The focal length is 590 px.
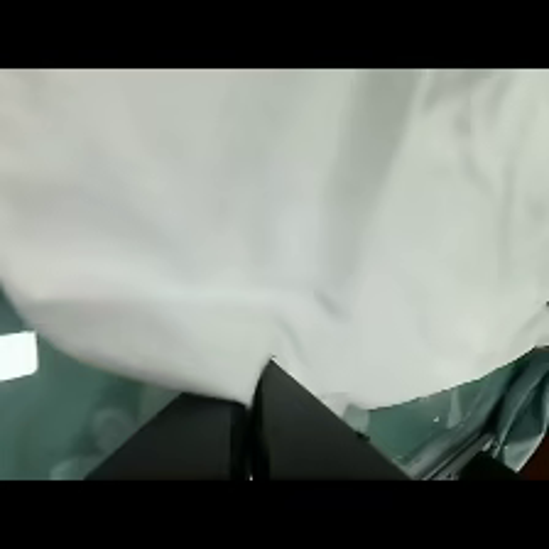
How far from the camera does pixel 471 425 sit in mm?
669

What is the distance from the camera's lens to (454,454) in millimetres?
666

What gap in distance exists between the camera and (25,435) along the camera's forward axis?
0.173 metres

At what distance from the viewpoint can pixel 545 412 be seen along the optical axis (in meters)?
0.735

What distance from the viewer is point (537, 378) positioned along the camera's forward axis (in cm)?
72.4

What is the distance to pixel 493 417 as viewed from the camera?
74.3 centimetres

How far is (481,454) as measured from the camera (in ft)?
2.482
